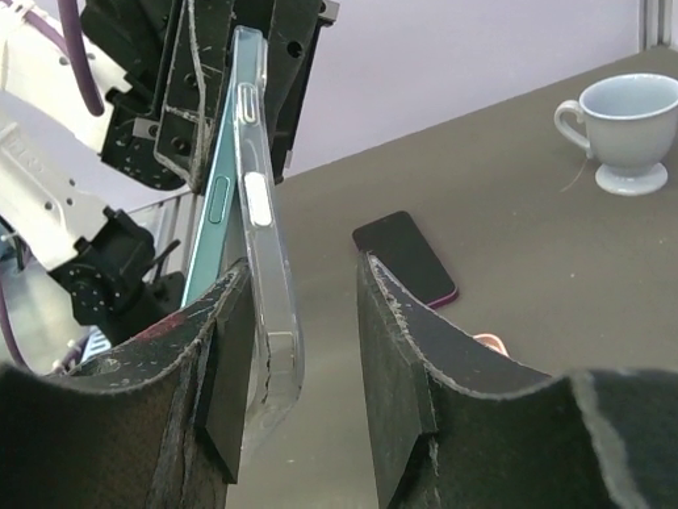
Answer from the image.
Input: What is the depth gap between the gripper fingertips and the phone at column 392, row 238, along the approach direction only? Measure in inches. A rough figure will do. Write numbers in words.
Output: ten inches
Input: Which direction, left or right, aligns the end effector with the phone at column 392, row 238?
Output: right
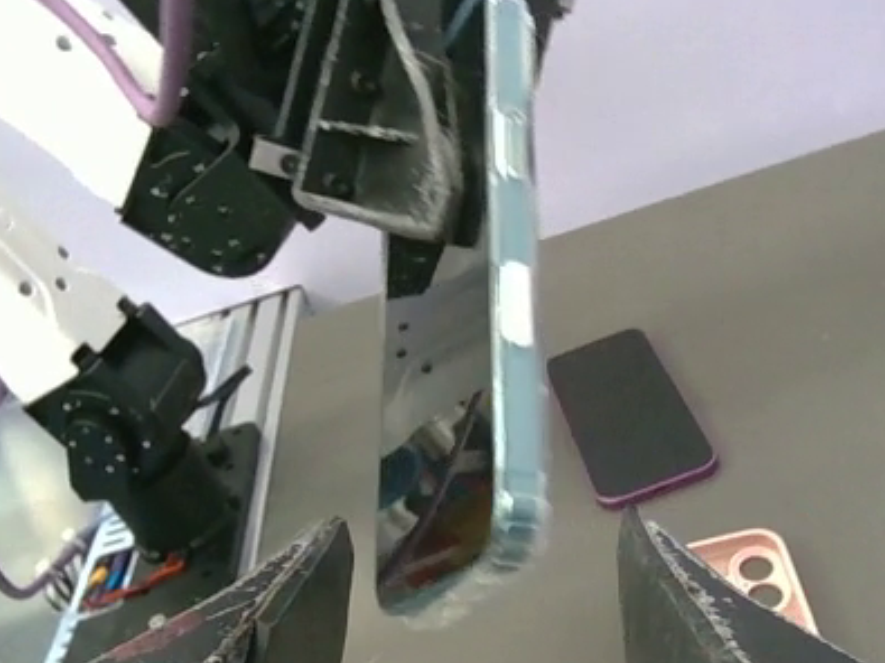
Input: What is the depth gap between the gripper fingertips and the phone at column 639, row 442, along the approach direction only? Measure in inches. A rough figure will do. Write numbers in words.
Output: nine inches
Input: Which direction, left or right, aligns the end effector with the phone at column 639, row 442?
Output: right
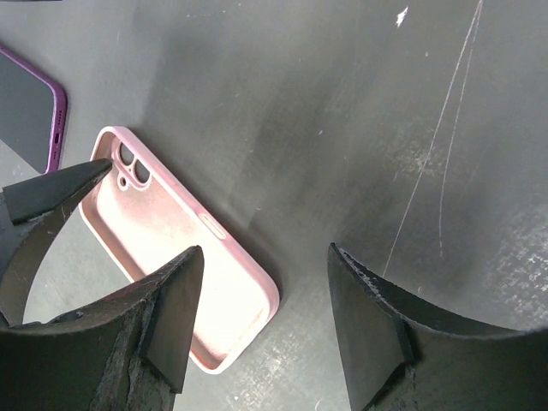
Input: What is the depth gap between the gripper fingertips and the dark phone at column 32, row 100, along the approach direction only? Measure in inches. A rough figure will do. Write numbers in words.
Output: five inches
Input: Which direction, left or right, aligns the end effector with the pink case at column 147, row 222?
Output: left
